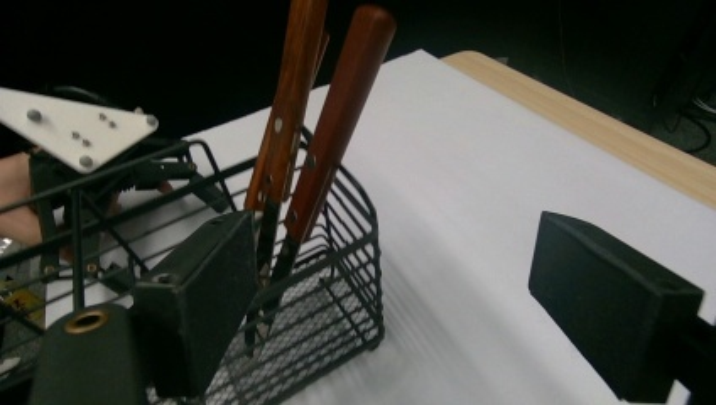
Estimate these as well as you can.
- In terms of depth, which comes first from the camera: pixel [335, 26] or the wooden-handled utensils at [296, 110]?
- It looks like the wooden-handled utensils at [296, 110] is nearer.
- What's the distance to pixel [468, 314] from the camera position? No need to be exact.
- Around 263 millimetres.
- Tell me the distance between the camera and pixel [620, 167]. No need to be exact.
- I'd estimate 338 millimetres.
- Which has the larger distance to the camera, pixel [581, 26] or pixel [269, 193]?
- Pixel [581, 26] sits farther back.
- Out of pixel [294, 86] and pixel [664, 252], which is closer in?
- Pixel [294, 86] is in front.
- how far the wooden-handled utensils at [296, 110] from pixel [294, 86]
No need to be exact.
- Best guess: 10 millimetres.
